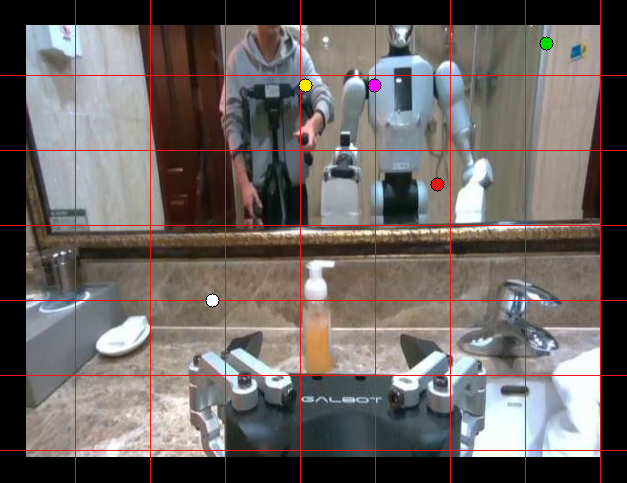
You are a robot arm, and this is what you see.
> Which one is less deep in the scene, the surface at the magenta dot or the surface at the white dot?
surface at the white dot
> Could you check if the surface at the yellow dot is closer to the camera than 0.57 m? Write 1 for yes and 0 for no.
0
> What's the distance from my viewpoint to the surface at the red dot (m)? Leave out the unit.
2.19
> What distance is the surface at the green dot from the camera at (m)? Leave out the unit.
1.64
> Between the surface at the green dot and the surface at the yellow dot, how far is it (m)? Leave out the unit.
1.45
